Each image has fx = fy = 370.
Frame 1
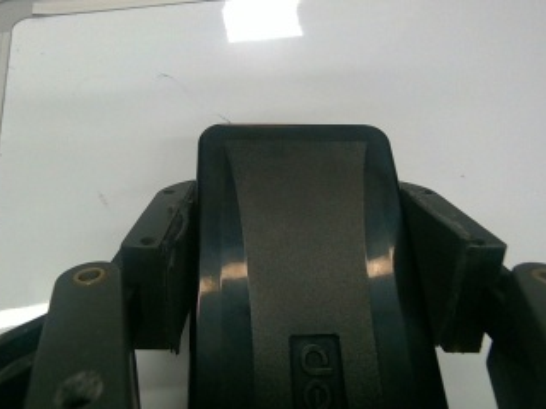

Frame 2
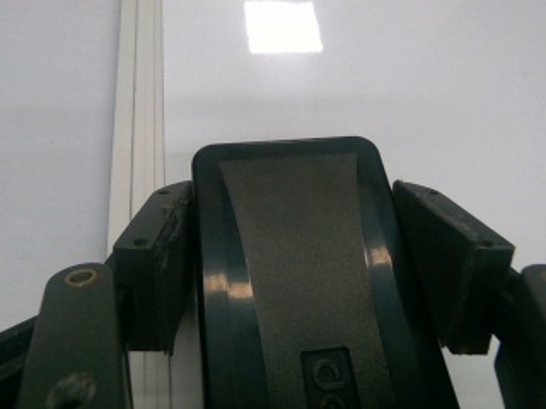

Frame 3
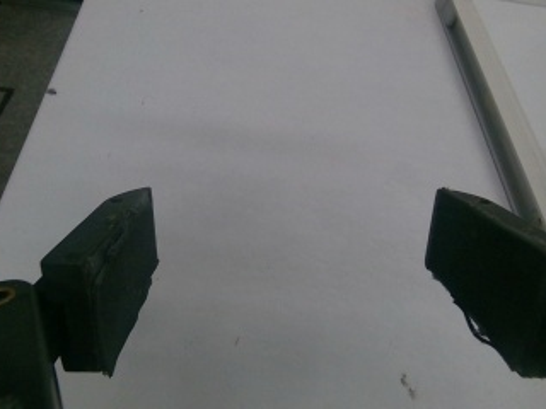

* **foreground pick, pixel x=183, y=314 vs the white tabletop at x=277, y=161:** pixel x=183, y=314
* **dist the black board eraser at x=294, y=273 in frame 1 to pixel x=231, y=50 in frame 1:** 4.2 inches
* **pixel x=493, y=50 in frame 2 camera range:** 6.9 inches
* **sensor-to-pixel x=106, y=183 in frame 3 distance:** 5.7 inches
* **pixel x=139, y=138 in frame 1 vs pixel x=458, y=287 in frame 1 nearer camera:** pixel x=458, y=287 in frame 1
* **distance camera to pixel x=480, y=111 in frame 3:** 8.3 inches
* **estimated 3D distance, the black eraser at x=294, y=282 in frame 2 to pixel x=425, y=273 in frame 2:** 1.1 inches
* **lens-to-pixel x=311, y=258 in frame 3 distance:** 5.8 inches
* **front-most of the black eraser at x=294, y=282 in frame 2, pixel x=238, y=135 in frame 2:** the black eraser at x=294, y=282 in frame 2
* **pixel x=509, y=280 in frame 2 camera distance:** 2.8 inches
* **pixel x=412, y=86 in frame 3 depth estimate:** 8.4 inches
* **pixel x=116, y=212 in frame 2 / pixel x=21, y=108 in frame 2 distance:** 2.6 inches
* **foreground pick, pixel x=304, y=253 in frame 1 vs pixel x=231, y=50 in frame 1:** pixel x=304, y=253 in frame 1
